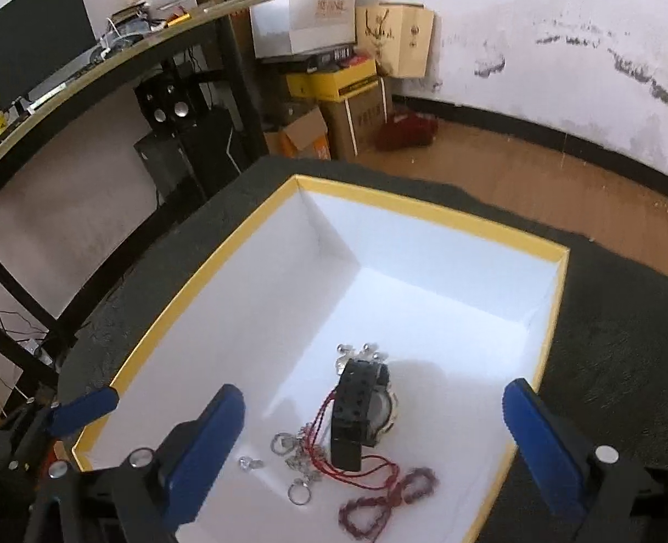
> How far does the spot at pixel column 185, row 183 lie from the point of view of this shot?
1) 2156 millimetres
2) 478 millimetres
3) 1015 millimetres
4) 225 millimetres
3) 1015 millimetres
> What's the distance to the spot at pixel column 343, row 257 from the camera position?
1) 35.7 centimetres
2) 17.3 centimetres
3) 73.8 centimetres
1) 35.7 centimetres
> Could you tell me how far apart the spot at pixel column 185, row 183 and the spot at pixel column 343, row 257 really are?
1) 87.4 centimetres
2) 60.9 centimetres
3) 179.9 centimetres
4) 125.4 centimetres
1) 87.4 centimetres
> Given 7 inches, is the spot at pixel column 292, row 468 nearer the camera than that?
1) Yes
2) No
2) No
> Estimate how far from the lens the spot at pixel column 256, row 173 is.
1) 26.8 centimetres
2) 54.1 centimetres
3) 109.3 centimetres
2) 54.1 centimetres
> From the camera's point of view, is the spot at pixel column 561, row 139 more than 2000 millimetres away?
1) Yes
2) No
2) No
